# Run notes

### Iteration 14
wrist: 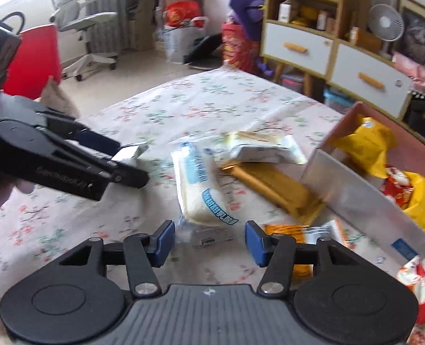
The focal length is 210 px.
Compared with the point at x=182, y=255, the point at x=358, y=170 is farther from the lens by 5.1 cm.

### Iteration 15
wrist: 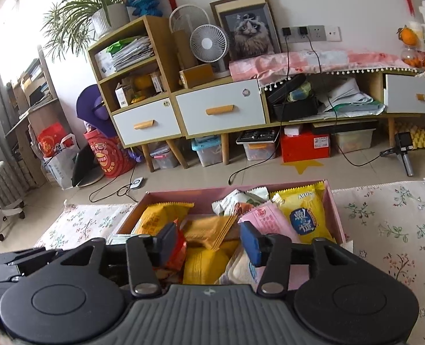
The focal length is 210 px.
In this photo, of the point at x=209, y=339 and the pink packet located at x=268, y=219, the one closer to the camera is the point at x=209, y=339.
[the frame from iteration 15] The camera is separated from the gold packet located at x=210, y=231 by 20.3 cm.
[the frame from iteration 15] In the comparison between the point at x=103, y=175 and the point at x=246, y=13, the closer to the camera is the point at x=246, y=13.
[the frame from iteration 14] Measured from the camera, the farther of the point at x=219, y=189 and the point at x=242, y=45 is the point at x=242, y=45.
